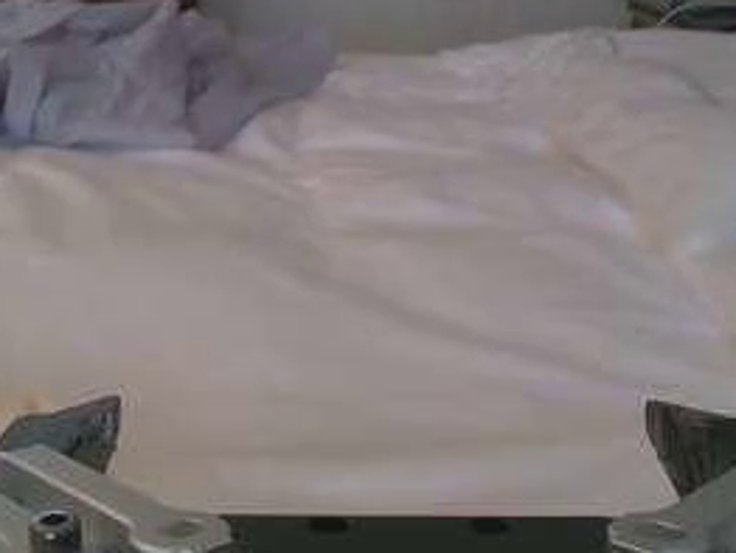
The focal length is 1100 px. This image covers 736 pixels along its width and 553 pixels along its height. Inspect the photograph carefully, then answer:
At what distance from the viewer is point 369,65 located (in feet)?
5.131

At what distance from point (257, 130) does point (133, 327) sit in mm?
516

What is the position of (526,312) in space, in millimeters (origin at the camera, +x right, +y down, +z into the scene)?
(99, 22, 701)

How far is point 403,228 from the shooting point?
84.6 centimetres

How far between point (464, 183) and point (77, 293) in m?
0.355

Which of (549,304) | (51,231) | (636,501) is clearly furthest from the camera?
(51,231)

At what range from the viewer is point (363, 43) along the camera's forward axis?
355.7cm

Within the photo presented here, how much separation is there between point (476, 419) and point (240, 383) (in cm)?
13.4

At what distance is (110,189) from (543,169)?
38.3 cm

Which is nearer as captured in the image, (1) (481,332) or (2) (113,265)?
(1) (481,332)

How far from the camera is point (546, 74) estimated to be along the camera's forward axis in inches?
52.87

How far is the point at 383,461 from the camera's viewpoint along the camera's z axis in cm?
54.2

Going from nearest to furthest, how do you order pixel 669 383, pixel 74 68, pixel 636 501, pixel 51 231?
pixel 636 501, pixel 669 383, pixel 51 231, pixel 74 68

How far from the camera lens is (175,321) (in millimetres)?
694

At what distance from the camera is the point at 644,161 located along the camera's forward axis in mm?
923

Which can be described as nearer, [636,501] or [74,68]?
[636,501]

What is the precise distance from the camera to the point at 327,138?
3.793 feet

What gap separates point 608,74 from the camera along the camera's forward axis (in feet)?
4.034

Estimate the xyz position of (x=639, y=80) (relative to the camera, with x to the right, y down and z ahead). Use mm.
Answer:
(291, -212, 1176)

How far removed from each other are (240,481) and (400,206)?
40.7 cm

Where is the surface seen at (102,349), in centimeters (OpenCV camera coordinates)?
(-15.8, 4.3, 65.9)

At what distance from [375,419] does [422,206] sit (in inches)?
13.22
